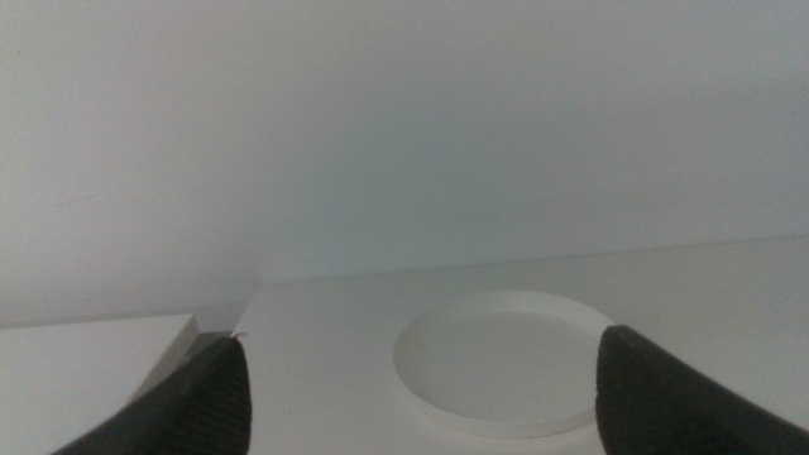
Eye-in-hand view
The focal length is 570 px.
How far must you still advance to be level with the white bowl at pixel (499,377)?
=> 0.283 m along the approach axis.
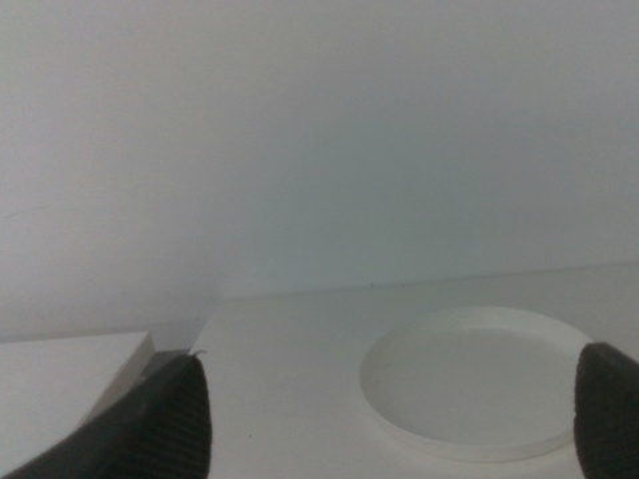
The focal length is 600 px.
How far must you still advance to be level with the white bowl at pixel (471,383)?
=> 0.302 m along the approach axis.
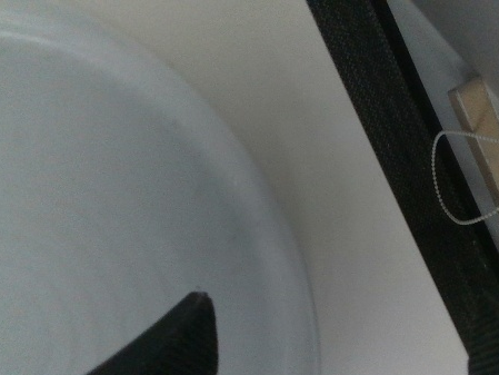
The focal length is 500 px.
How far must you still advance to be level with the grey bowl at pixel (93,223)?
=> 0.049 m along the approach axis.
